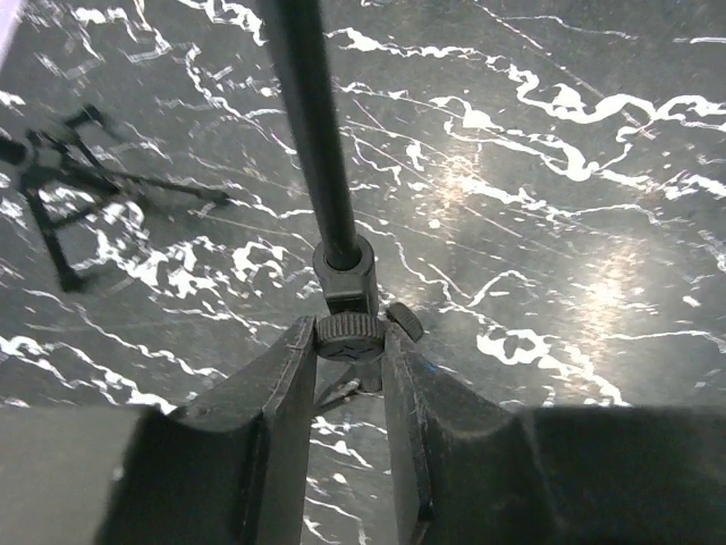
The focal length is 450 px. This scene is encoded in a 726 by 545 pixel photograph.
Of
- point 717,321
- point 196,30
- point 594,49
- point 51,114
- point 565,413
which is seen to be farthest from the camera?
point 51,114

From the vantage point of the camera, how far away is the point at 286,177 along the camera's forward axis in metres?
0.34

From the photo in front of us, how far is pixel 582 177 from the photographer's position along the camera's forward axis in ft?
0.97

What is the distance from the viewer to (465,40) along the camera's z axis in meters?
0.32

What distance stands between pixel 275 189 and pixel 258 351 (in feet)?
0.41

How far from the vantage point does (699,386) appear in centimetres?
26.7

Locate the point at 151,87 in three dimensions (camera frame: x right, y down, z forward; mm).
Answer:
(-176, -163, 381)

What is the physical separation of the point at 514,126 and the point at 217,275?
0.805ft

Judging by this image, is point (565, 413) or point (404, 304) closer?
point (565, 413)

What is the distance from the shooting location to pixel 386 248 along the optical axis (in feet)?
1.05

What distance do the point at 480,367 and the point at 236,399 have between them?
0.24m

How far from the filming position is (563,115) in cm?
30.3

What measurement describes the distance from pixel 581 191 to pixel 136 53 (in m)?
0.38

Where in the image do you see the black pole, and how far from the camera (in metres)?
[312, 125], 0.087 metres

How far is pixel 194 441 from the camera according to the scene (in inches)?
1.66

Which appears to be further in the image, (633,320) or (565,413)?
(633,320)

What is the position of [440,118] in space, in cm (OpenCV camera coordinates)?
(6.2, -11.4, 32.1)

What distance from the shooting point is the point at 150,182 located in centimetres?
34.1
